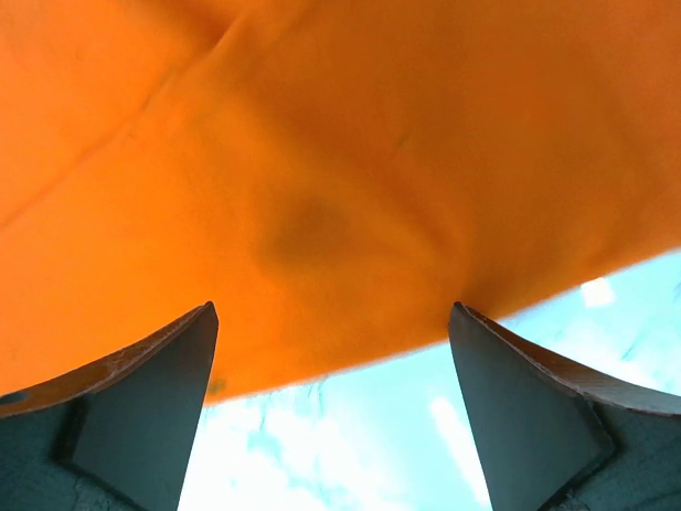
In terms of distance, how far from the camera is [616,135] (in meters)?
0.12

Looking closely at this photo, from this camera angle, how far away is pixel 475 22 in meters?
0.12

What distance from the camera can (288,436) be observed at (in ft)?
0.70

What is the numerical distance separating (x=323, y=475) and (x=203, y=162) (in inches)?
6.41

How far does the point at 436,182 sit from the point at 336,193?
0.03 m

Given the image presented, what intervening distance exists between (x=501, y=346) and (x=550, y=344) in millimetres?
62

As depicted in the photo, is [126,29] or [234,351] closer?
[126,29]

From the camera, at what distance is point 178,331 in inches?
4.56

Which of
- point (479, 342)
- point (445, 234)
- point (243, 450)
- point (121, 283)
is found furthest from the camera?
point (243, 450)

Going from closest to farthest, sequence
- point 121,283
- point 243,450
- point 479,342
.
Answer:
point 479,342 < point 121,283 < point 243,450

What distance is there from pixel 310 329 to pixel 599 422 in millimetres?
126

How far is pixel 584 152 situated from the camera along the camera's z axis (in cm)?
12.4

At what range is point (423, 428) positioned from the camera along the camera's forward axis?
0.19m

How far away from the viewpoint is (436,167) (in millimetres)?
137

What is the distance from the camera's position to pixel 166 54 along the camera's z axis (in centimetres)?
14.8

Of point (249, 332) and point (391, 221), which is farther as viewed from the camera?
point (249, 332)

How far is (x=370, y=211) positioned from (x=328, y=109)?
0.04m

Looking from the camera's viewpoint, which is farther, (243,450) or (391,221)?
(243,450)

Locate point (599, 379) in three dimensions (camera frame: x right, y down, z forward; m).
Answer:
(0.050, 0.024, 0.084)

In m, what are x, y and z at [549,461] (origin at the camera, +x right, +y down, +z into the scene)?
(0.039, 0.039, 0.081)

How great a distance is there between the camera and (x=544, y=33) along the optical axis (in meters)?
0.12

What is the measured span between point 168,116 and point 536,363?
14.5cm

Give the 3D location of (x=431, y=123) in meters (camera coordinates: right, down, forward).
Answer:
(0.028, -0.041, 0.133)
